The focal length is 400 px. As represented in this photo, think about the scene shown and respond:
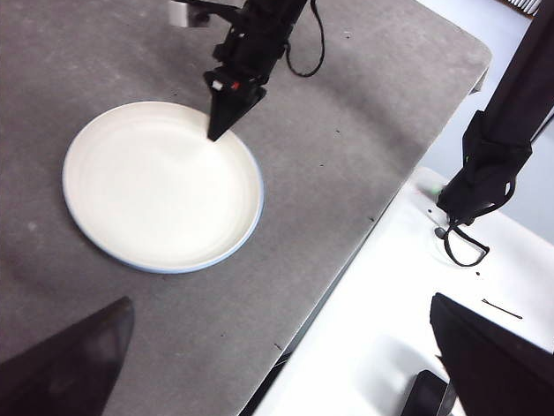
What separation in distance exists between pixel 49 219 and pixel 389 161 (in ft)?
1.532

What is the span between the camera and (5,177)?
45.7 cm

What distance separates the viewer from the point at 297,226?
1.688 ft

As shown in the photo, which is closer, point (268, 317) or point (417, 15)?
point (268, 317)

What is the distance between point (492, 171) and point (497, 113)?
2.75 inches

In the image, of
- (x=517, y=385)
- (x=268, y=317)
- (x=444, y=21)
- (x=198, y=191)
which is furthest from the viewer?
(x=444, y=21)

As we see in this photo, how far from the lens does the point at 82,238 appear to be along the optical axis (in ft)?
1.439

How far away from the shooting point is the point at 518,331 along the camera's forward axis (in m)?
0.499

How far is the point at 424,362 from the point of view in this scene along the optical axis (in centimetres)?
45.0

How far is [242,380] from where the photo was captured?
39.7 cm

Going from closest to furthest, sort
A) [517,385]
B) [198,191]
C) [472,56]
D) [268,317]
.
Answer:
1. [517,385]
2. [268,317]
3. [198,191]
4. [472,56]

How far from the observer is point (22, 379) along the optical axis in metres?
0.079

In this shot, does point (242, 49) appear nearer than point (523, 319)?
Yes

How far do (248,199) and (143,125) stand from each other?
170mm

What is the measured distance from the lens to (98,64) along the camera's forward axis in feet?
1.941

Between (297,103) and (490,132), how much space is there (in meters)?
0.292

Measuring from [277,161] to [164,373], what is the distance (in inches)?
12.17

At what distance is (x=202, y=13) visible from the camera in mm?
465

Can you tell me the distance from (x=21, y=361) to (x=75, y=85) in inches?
22.04

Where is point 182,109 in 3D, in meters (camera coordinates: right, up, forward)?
(-0.130, 0.134, 0.553)

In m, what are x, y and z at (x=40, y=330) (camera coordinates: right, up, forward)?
(-0.221, -0.115, 0.379)

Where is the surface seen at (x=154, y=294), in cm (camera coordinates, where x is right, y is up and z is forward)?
(-12.8, -9.1, 42.3)

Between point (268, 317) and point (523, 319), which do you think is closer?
point (268, 317)
